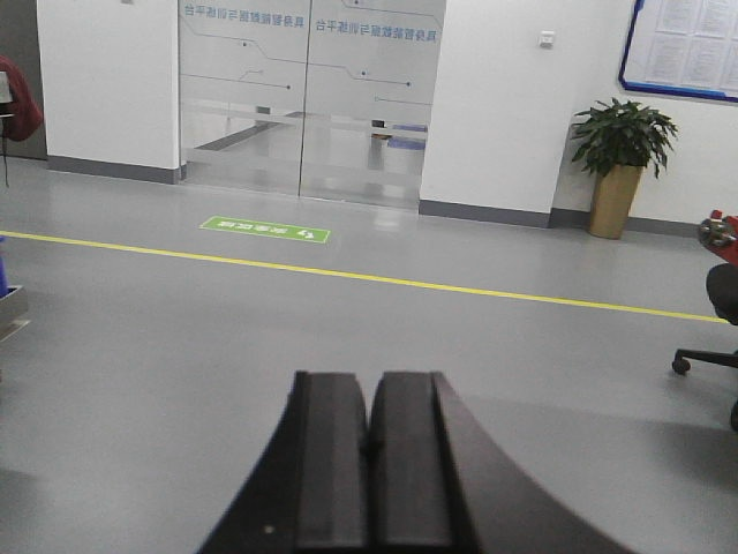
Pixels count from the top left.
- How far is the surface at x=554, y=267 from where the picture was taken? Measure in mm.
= 3309
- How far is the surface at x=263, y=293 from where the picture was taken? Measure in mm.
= 2536
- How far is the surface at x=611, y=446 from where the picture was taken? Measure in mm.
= 1725
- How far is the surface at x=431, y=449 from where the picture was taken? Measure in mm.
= 97
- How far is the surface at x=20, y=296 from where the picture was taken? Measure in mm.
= 1503
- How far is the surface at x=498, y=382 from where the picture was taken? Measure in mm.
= 2007
